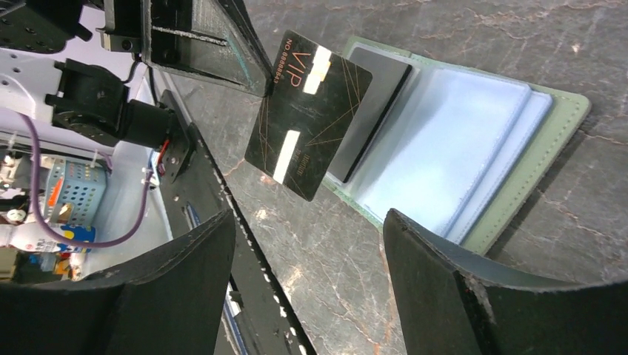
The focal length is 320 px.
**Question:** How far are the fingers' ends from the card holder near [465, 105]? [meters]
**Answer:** From the end effector fingertips to the card holder near [465, 105] it is 0.096 meters.

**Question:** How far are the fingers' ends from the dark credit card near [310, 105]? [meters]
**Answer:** From the end effector fingertips to the dark credit card near [310, 105] it is 0.060 meters.

